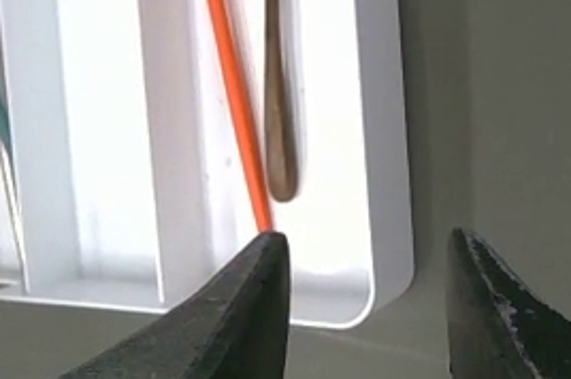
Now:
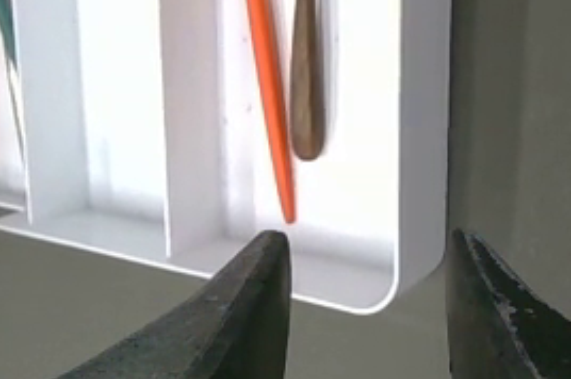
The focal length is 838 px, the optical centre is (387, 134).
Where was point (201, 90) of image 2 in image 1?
[183, 151]
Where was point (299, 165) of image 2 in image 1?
[276, 207]
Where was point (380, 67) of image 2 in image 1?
[343, 116]
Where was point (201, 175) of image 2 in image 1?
[186, 230]
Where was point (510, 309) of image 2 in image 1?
on the gripper
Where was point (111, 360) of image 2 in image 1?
on the gripper
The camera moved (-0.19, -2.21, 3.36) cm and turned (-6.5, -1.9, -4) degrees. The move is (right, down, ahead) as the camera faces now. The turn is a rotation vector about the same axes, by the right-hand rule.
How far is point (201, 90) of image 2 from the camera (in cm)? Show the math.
Same point in image 1: (183, 151)
Lens distortion: small
With the camera's turn undone = (183, 151) rotated by (6.5, 1.9, 4) degrees = (214, 43)
Shift in y = 43 - 90 = -47 px
Pixels from centre = 43 - 134 = -91 px
Depth = (focal length * move down - pixels from centre * move ahead) / shift = (838 * (-2.21) - (-91) * 3.36) / (-47) = (-1851.98 - (-305.76)) / (-47) = -1546.22 / (-47) = 32.9 cm
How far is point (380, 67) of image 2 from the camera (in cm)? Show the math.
Same point in image 1: (343, 116)
Lens distortion: small
With the camera's turn undone = (343, 116) rotated by (6.5, 1.9, 4) degrees = (375, 18)
Shift in y = 18 - 67 = -49 px
Pixels from centre = 18 - 134 = -116 px
Depth = (focal length * move down - pixels from centre * move ahead) / shift = (838 * (-2.21) - (-116) * 3.36) / (-49) = (-1851.98 - (-389.76)) / (-49) = -1462.22 / (-49) = 29.8 cm
